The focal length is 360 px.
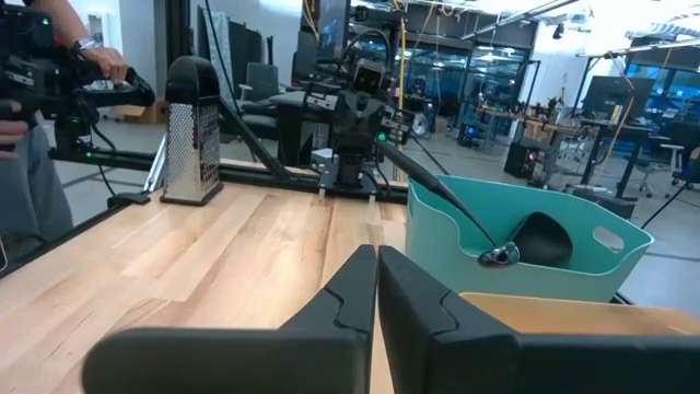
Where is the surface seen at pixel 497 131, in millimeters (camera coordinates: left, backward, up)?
(-2668, -6240, 1193)

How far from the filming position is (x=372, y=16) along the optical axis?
1380mm

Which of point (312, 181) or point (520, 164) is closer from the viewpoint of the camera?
point (312, 181)

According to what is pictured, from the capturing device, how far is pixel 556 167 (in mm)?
5029

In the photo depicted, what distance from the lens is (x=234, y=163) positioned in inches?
32.66

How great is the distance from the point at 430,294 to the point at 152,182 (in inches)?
27.92

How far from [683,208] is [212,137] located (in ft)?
20.311

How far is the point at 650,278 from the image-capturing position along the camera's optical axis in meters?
2.602

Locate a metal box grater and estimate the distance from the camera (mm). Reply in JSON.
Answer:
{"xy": [196, 130], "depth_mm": 587}

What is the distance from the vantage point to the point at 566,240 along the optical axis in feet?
1.718

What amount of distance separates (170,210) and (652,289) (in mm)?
3108

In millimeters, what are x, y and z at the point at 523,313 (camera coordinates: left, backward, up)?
(-172, -342, -111)

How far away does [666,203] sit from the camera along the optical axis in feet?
15.139

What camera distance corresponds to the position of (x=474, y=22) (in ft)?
18.676

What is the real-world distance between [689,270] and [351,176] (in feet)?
11.402

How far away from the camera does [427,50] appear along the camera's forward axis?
6.044 meters

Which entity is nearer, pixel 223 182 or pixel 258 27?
pixel 223 182

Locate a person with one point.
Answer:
(24, 188)

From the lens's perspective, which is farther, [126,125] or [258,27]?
[258,27]
